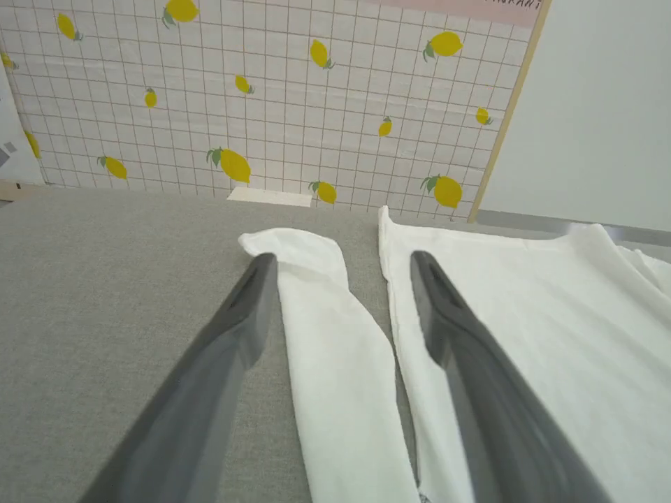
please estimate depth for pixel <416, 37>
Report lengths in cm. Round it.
approx. 75 cm

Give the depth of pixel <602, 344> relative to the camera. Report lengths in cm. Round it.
approx. 29 cm

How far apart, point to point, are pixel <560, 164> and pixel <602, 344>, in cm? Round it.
approx. 100 cm

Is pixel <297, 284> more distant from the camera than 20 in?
no

